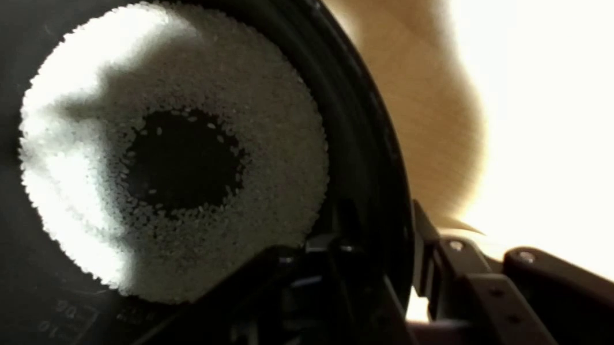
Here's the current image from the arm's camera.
Input: Depth check: is the spot at pixel [355, 0] in front of the spot at pixel [229, 337] from the camera's point of view?
Output: no
Input: Depth check: is the spot at pixel [279, 71] in front of the spot at pixel [458, 333] from the camera's point of view?
Output: no
Input: Depth check: is the spot at pixel [577, 137] in front of the spot at pixel [342, 241] from the camera's point of view?
Output: no
Input: the depth at the spot at pixel [157, 291]? Answer in m. Reply in plain English.
Output: Maybe 0.255 m.
